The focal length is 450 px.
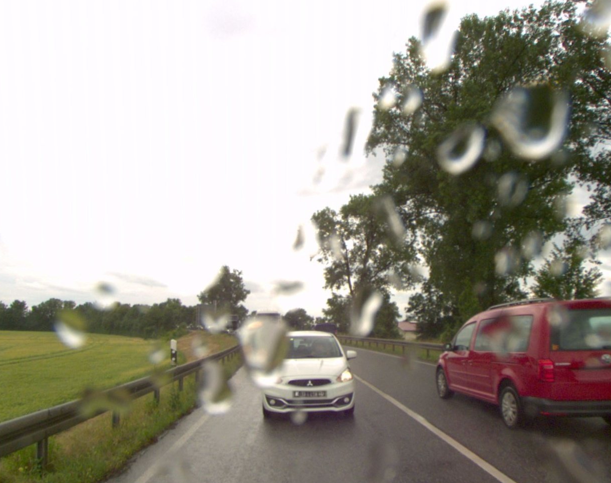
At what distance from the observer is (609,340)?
4302mm

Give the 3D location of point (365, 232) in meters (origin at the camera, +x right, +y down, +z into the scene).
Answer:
(9.19, -1.03, 70.74)

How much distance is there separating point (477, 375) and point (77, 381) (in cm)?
2250

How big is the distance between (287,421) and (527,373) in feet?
13.0

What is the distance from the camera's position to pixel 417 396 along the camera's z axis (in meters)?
10.3

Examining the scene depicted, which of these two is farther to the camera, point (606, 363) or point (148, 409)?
point (148, 409)

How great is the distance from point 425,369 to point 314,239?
4987 centimetres

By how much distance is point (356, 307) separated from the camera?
6982 cm

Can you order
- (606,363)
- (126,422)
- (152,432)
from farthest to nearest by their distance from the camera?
(126,422), (152,432), (606,363)

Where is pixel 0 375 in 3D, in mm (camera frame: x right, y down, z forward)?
(-18470, 8044, 26535)

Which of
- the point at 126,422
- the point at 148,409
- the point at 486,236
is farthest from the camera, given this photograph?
the point at 486,236

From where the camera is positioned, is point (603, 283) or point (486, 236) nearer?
point (603, 283)

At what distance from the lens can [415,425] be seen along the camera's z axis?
7094mm

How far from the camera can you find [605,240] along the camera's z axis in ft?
125

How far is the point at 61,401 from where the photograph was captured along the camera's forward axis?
15.8 meters

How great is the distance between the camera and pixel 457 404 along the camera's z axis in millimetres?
9046

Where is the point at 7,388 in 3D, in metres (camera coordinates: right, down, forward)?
(-13.86, 6.80, 20.29)

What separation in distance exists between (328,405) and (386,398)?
12.0ft

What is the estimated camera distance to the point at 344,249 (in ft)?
241

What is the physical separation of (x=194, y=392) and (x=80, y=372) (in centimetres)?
2261

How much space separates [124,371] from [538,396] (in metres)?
28.8

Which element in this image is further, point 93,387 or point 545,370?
point 93,387

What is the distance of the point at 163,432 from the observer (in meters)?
6.71
